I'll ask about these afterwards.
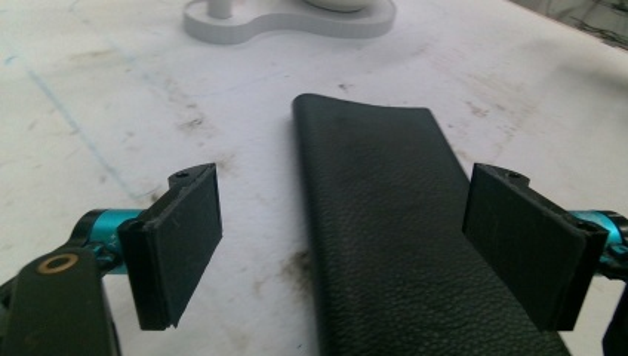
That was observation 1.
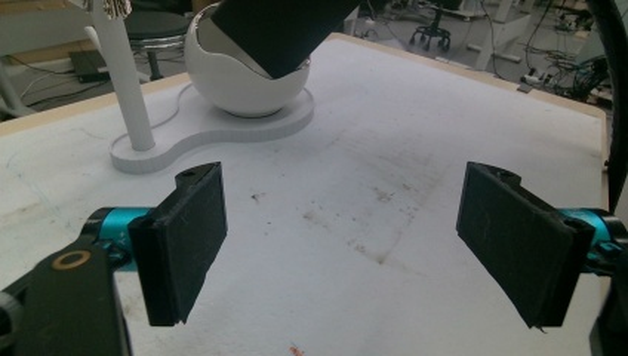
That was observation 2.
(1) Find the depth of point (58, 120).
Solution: 35.7 cm
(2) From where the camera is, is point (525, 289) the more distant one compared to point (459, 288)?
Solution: nope
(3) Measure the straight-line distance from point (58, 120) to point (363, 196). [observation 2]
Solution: 34.7 cm
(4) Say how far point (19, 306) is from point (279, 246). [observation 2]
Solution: 19.0 cm
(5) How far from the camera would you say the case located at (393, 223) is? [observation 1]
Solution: 14.7 cm
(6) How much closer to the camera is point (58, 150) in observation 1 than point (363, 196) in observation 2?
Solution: 13.9 cm
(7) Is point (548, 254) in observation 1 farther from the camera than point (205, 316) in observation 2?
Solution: nope
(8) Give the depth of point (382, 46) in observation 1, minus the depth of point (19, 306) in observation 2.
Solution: 26.7 cm
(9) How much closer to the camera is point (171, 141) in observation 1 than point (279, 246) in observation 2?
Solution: 6.5 cm
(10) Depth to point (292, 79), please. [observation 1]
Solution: 25.0 cm
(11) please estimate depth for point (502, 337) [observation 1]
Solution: 11.9 cm
